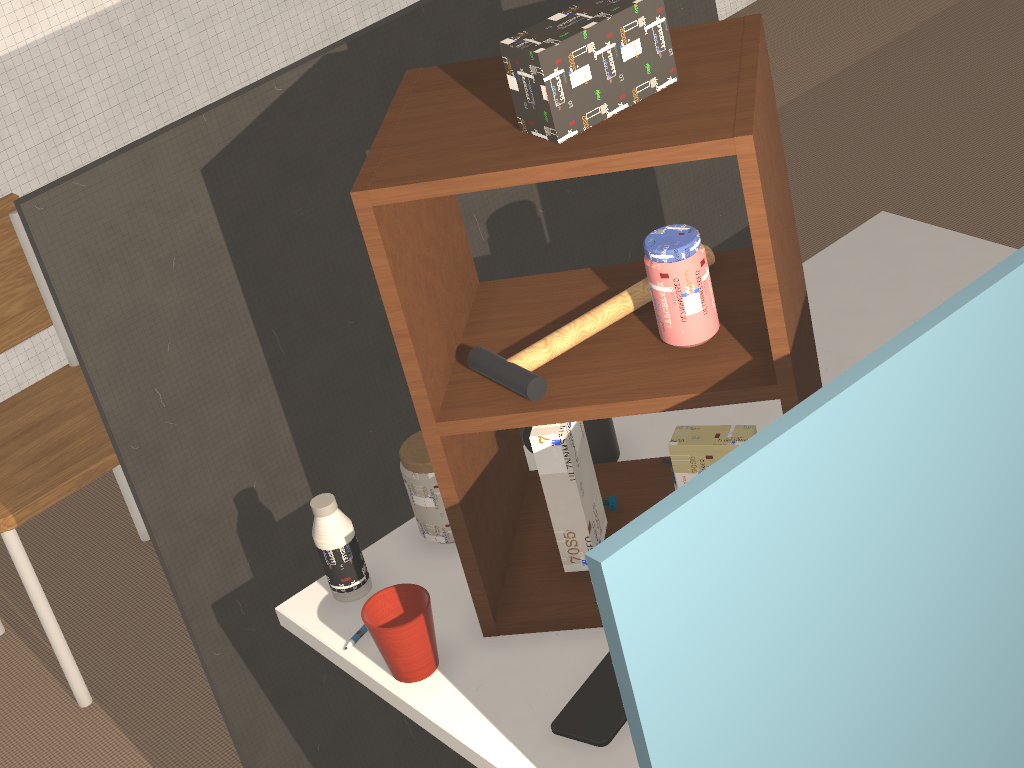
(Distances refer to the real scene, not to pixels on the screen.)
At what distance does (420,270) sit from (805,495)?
21.04 inches

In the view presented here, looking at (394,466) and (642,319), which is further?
(394,466)

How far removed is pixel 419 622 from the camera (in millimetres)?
2022

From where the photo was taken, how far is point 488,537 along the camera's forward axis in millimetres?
2108

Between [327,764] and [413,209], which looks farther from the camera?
[327,764]

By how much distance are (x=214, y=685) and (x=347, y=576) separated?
0.500 m

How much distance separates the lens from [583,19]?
1.800m

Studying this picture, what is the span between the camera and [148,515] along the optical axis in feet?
8.044

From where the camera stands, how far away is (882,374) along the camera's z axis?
5.392 ft

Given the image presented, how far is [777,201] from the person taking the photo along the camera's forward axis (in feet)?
6.233

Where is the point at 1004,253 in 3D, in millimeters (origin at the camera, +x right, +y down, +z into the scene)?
(680, -180, 2561)

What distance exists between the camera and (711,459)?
199.9 centimetres

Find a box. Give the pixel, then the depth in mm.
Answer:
[570, 490], 2078 mm

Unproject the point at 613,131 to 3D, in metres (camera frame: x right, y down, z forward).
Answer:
(0.098, -0.245, 1.799)

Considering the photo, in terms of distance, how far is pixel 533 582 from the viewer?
7.029ft

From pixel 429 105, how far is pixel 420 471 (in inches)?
18.78

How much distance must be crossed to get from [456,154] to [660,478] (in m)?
0.594

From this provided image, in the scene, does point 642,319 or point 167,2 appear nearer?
point 642,319
